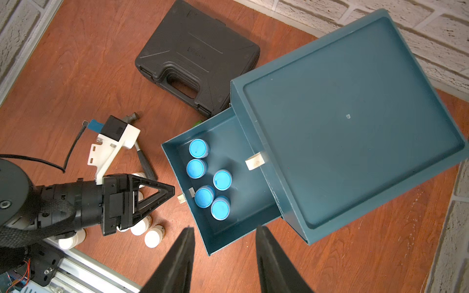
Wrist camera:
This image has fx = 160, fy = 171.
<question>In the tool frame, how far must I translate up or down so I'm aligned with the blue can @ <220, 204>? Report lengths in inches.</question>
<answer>down 5.1 inches</answer>
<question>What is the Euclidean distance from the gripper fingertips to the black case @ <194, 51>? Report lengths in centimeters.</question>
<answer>around 36.6 centimeters</answer>
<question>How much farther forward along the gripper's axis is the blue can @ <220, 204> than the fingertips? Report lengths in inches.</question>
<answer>around 6.0 inches</answer>
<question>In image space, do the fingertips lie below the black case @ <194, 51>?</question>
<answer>yes</answer>
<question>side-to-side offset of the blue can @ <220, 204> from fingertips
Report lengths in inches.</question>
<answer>left 0.6 inches</answer>
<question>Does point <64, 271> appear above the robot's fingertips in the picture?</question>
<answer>no</answer>
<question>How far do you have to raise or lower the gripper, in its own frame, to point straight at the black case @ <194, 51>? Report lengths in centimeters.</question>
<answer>up 9.8 centimeters</answer>
